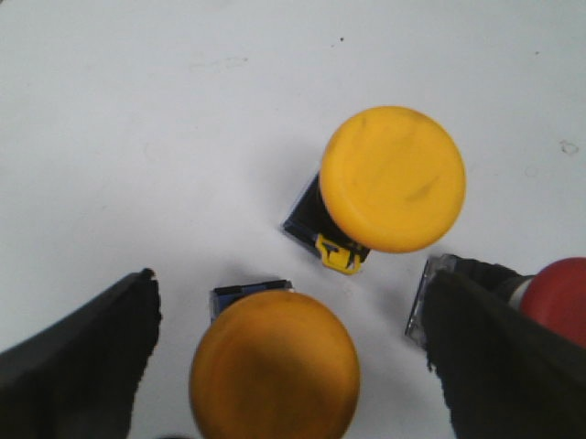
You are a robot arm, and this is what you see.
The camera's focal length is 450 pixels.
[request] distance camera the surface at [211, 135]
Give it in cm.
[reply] 18.3 cm.
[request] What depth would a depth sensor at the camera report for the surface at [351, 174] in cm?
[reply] 11.1 cm.
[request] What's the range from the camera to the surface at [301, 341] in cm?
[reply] 10.1 cm.
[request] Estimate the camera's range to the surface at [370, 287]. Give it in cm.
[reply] 18.3 cm.
